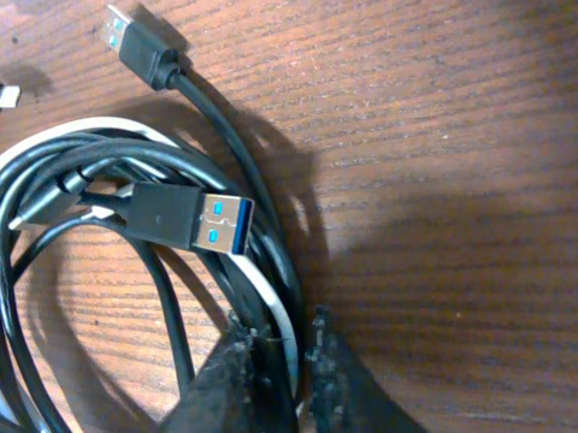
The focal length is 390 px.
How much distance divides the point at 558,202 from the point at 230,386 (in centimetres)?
7.6

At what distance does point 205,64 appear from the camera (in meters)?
0.12

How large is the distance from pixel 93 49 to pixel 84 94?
0.056 ft

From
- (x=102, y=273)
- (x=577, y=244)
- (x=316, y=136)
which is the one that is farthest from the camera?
(x=102, y=273)

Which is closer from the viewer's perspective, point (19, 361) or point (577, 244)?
point (577, 244)

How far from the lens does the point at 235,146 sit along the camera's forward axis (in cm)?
10.8

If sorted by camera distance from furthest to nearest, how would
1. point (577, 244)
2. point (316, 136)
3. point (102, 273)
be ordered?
1. point (102, 273)
2. point (316, 136)
3. point (577, 244)

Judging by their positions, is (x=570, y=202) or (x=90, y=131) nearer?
(x=570, y=202)

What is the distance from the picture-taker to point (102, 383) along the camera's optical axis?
0.426ft

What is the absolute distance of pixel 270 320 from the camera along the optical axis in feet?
0.30

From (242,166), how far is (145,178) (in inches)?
1.03

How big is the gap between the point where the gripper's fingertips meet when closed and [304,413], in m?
0.02

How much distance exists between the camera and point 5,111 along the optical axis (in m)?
0.16

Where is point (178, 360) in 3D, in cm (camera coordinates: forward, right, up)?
(11.4, -3.3, -4.2)

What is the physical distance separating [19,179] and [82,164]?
25 mm

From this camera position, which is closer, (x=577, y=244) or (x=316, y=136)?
(x=577, y=244)

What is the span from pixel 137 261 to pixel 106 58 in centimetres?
7.6

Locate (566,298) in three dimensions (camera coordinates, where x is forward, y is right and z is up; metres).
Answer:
(0.082, 0.057, -0.017)

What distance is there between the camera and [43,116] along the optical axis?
0.494 ft

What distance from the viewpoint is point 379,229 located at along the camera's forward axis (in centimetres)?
9.7

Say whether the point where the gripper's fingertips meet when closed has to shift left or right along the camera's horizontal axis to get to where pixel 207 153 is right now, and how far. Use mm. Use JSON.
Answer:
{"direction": "left", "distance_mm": 20}

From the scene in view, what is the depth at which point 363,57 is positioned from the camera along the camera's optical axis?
0.333 ft

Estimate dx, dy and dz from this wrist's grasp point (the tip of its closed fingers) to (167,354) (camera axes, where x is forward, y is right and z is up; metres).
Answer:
(0.025, -0.033, -0.009)

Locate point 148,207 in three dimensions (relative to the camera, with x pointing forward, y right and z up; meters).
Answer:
(0.094, -0.034, 0.002)

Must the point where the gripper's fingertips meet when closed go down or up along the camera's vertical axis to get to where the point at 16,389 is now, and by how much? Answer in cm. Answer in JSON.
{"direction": "down", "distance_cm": 1.9}

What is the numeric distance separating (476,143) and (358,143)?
27mm

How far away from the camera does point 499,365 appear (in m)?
0.09
